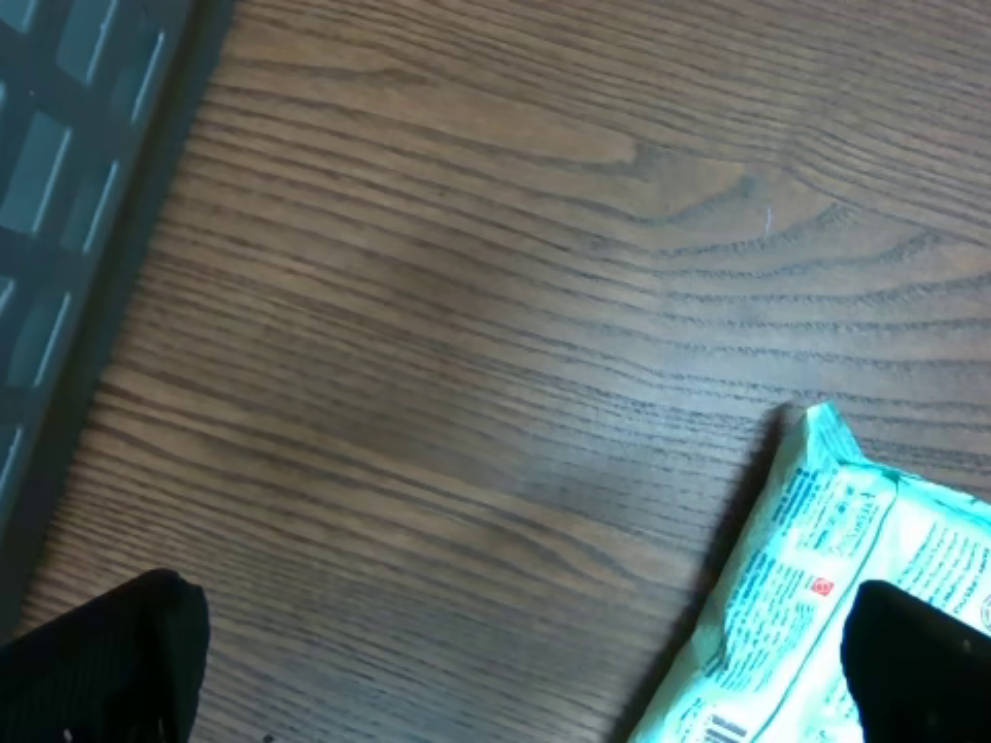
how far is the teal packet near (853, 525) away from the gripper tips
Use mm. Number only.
126

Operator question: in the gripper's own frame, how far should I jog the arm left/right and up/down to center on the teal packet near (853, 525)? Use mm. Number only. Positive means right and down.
[92, 45]

